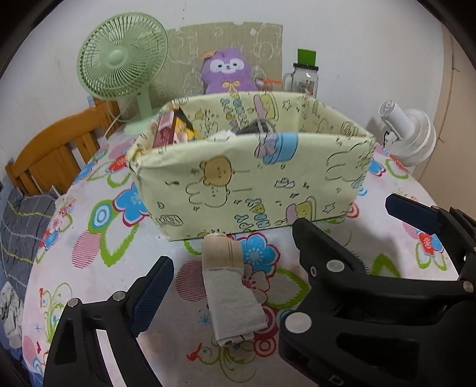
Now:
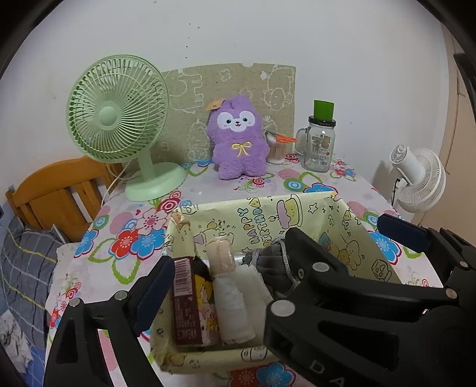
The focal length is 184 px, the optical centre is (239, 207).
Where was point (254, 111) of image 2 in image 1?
[243, 59]
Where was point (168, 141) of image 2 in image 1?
[165, 89]
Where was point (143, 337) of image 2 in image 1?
[124, 224]
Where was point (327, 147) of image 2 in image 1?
[312, 90]
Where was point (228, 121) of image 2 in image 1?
[219, 66]
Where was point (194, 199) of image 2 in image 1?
hidden
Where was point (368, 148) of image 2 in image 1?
[357, 102]
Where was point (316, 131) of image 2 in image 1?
[301, 75]
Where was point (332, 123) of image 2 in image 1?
[315, 68]
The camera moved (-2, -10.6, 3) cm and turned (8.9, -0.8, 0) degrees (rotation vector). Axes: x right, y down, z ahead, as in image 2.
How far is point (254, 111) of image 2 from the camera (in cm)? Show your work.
Match in image 1: (243, 59)
Lens distortion: too large to triangulate
Depth by eye ≈ 41.8 cm
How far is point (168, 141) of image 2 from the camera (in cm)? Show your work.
Match in image 1: (165, 89)
Lens distortion: too large to triangulate
Depth by eye ≈ 48.7 cm
